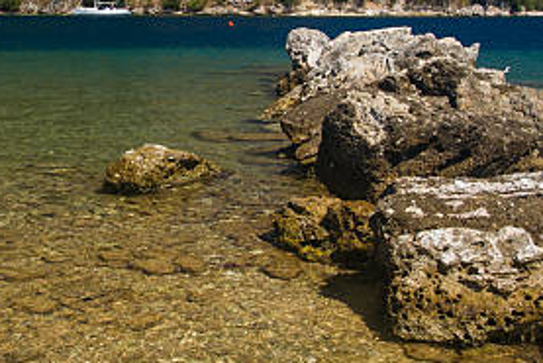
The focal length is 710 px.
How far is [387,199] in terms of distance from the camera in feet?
27.5

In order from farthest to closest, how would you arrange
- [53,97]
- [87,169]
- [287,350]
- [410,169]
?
[53,97] → [87,169] → [410,169] → [287,350]

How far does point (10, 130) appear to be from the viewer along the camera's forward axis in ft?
58.6

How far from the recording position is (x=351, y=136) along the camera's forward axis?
10976 millimetres

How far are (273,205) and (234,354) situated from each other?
5199 mm

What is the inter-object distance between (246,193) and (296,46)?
15.1 metres

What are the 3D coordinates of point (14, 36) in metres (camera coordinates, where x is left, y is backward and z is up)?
(25.87, -67.78, 14.51)

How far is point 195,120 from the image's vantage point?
808 inches

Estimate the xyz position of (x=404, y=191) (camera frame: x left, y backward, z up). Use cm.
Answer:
(-148, -830, -9)

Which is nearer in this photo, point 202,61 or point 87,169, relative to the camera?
point 87,169

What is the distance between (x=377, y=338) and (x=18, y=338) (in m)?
3.53

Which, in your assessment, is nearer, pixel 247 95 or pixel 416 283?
pixel 416 283

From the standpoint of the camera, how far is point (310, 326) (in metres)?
7.63

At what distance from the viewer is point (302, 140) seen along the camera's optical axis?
50.7 ft

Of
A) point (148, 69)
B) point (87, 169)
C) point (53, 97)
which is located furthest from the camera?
point (148, 69)

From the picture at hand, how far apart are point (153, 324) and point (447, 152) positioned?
211 inches

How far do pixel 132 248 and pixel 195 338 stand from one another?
272 centimetres

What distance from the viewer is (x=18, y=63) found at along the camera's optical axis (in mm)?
39190

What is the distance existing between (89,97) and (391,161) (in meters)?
17.0

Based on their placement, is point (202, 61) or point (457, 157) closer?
point (457, 157)

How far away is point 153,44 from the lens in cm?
5965

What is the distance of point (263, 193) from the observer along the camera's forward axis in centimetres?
1266

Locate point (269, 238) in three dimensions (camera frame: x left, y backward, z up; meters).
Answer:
(0.05, -10.24, -0.79)
